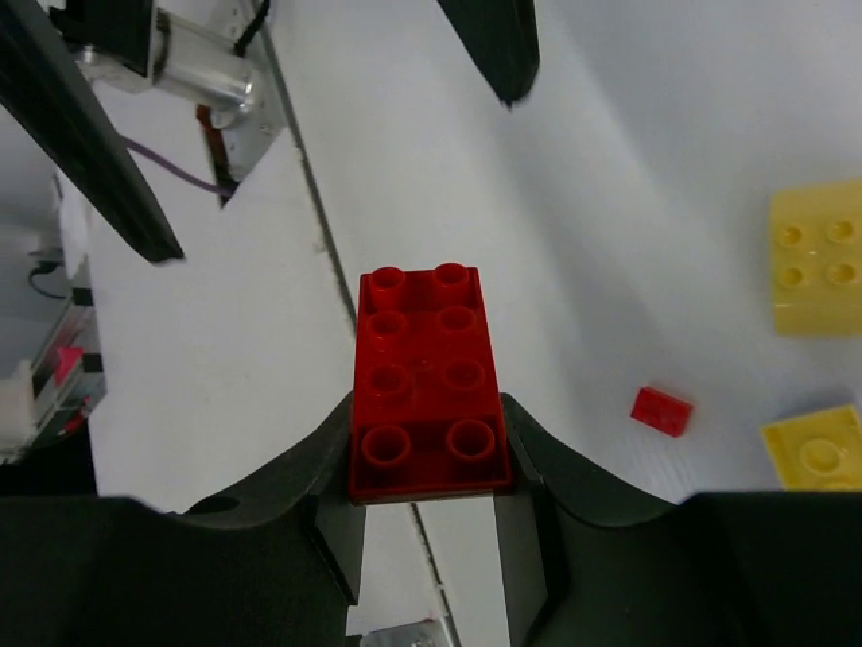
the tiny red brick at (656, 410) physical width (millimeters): 17
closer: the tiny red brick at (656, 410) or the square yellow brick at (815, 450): square yellow brick
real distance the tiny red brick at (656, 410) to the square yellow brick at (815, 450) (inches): 2.7
